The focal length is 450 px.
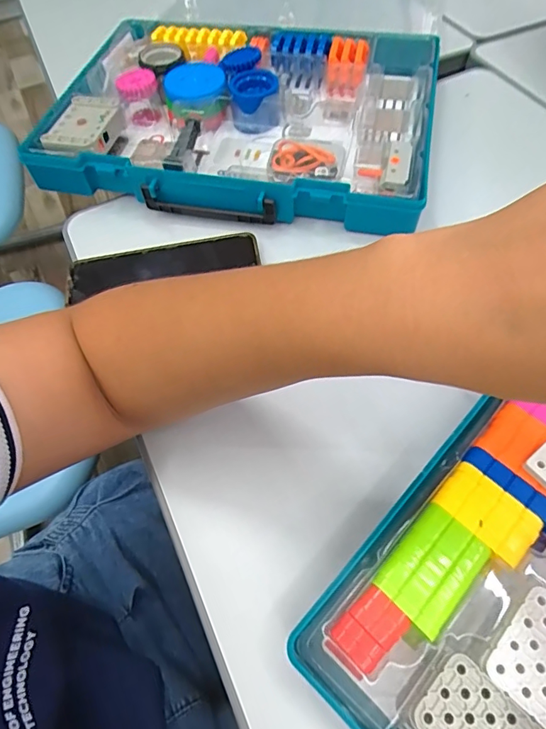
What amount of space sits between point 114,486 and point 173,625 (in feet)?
0.50

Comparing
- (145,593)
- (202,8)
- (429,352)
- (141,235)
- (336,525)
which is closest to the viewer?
(429,352)

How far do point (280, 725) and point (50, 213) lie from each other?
1.43m

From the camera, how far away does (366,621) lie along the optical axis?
223 millimetres

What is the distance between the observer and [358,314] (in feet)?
0.52

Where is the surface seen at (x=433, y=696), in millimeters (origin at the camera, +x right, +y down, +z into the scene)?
(72, 149, 204)

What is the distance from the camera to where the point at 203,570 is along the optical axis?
277mm

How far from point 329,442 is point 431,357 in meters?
0.17

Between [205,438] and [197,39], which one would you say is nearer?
[205,438]

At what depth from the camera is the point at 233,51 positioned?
1.507 ft

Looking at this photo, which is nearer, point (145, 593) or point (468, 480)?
point (468, 480)

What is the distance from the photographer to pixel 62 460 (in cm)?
26.1

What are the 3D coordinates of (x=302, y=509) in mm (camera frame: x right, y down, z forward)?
(19, 92, 290)

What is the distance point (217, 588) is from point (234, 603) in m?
0.01

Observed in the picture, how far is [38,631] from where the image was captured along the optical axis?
0.22 m

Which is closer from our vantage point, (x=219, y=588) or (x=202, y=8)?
(x=219, y=588)

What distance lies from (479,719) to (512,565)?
0.07 metres

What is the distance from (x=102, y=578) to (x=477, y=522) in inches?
13.27

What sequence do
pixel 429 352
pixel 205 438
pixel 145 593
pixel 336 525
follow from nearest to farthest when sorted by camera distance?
pixel 429 352 < pixel 336 525 < pixel 205 438 < pixel 145 593

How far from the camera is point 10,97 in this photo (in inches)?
63.43

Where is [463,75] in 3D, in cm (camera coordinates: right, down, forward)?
(20.2, -30.6, 48.2)

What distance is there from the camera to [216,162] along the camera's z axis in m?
0.44

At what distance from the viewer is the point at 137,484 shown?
47.6 cm
